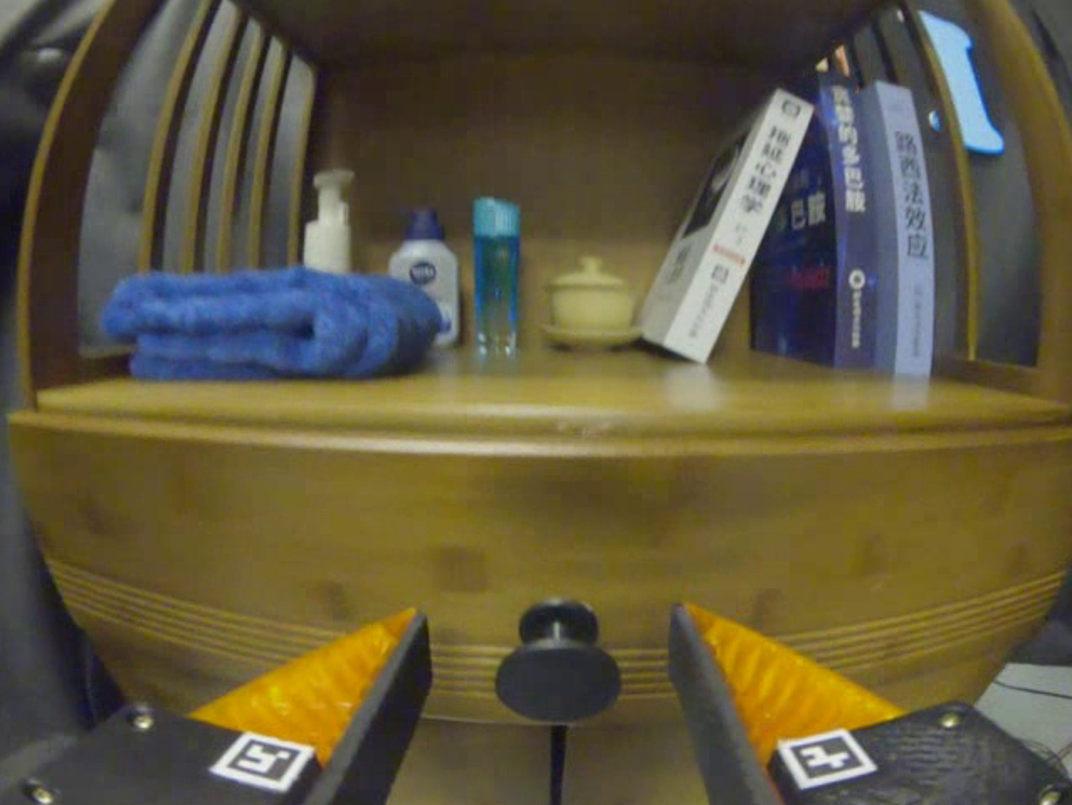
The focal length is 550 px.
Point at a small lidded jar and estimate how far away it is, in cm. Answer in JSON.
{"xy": [590, 301], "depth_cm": 42.4}
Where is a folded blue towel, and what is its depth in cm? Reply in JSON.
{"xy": [271, 325], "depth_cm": 23.6}
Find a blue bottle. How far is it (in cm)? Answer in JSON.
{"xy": [498, 273], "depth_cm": 44.5}
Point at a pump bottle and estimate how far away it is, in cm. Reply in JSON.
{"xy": [330, 222], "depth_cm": 44.3}
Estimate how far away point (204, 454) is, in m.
0.18
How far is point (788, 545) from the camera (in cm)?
18.4
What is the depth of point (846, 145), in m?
0.33
